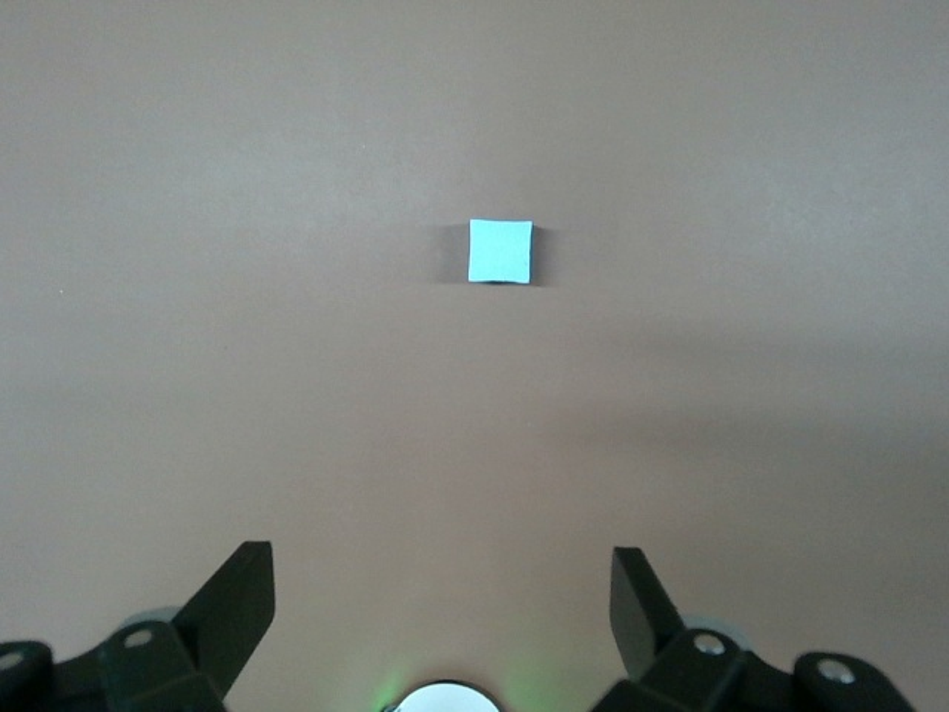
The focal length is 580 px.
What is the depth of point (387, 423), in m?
0.66
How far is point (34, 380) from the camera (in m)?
0.67
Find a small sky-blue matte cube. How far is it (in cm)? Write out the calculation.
Location: (498, 241)
Edges: (471, 250), (530, 252)
Apparent size = sqrt((530 - 471)^2 + (252 - 250)^2) = 59 px
Actual size: about 5.7 cm
Depth = focal length * actual size / apparent size = 580 * 5.7 / 59 = 56.0 cm
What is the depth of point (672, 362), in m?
0.63
